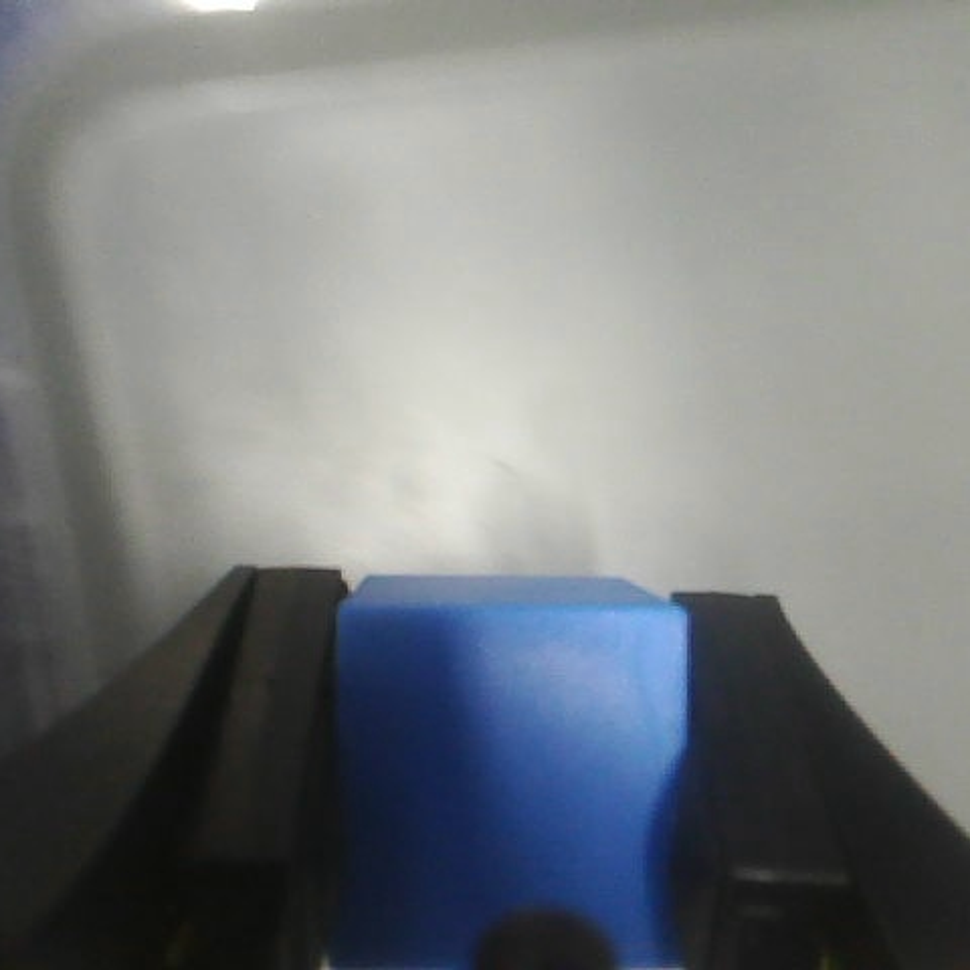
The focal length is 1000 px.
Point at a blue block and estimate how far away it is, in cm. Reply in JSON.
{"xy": [512, 708], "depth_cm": 9.2}
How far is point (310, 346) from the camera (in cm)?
18.8
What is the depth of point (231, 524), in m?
0.183
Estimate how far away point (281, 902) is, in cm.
7.2
